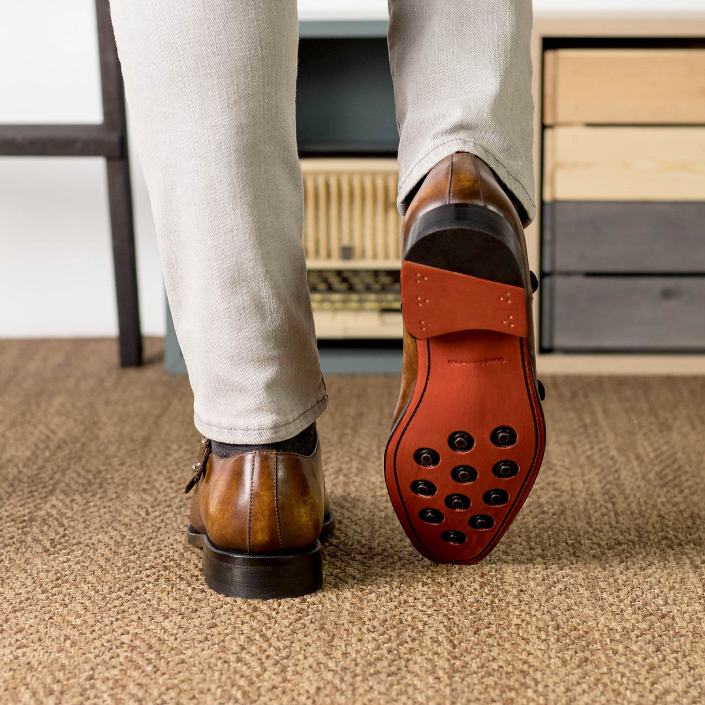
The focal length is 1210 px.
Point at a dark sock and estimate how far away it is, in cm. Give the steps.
Pixel: (287, 446)
Opposite edges: (213, 450), (315, 440)
Span in pixels = √((315 - 213)² + (450 - 440)²) = 102 px
True span ≈ 7.2 cm
Distance = focal length × true span / span in pixels = 1210 × 7.2 / 102 = 85.4 cm
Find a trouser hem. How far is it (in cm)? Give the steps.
Pixel: (475, 150)
Opposite edges: (400, 174), (530, 184)
Span in pixels = √((530 - 400)² + (184 - 174)²) = 130 px
True span ≈ 8.4 cm
Distance = focal length × true span / span in pixels = 1210 × 8.4 / 130 = 78.2 cm
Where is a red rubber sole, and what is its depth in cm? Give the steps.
Pixel: (469, 407)
Opposite edges: (458, 562), (469, 276)
Span in pixels = √((469 - 458)² + (562 - 276)²) = 286 px
True span ≈ 18.4 cm
Distance = focal length × true span / span in pixels = 1210 × 18.4 / 286 = 77.8 cm
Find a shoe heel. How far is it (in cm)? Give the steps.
Pixel: (463, 274)
Opposite edges: (440, 206), (482, 329)
Span in pixels = √((482 - 440)² + (329 - 206)²) = 130 px
True span ≈ 7.7 cm
Distance = focal length × true span / span in pixels = 1210 × 7.7 / 130 = 71.7 cm
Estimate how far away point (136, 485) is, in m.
1.094
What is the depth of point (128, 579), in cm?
88.8
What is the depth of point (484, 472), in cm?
78.8
